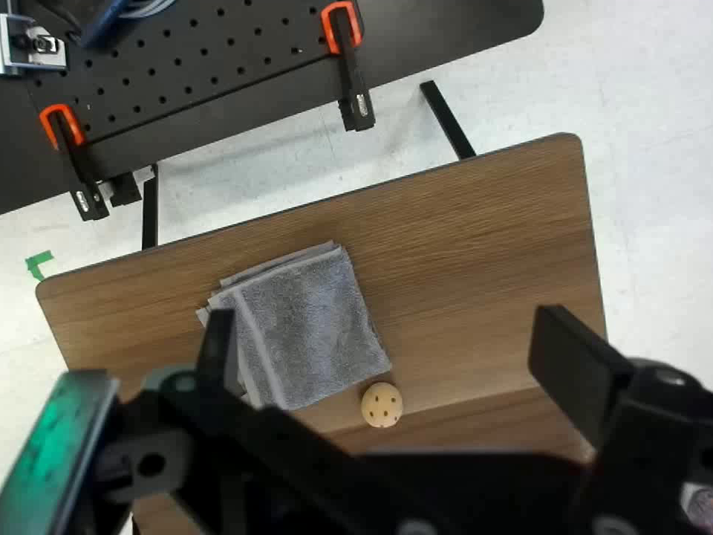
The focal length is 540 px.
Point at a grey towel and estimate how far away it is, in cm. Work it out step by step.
Position in the image: (310, 346)
Edges: (271, 261), (323, 397)
Apparent span = √((323 - 271)² + (397 - 261)²) = 146 px
Actual span ≈ 17.7 cm
Depth = focal length × actual span / apparent span = 540 × 17.7 / 146 = 65.5 cm
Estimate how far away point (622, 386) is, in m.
0.123
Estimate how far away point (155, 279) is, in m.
0.628
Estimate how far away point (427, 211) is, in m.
0.601
